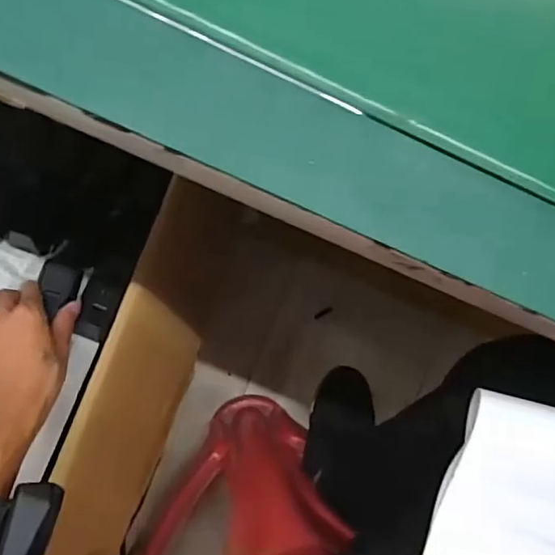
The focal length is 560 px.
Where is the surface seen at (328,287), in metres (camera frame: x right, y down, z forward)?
(0.092, 0.018, 0.989)

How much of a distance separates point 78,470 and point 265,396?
1.529ft

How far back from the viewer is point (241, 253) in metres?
0.967

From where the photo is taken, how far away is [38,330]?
49.7cm

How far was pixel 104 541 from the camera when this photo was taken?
630 millimetres

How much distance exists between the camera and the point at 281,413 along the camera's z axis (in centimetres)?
94.2

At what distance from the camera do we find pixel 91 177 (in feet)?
1.973

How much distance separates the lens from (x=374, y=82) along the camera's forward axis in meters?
1.205

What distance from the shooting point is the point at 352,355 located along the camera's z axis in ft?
3.281

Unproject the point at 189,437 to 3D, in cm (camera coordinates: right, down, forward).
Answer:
(-15.1, 27.6, 96.8)

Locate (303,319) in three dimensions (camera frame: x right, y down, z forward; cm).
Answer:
(4.9, 7.5, 100.7)

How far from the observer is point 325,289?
38.98 inches

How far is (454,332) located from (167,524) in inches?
21.14

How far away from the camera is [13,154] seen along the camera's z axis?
0.555m

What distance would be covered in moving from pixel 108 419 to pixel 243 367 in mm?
457
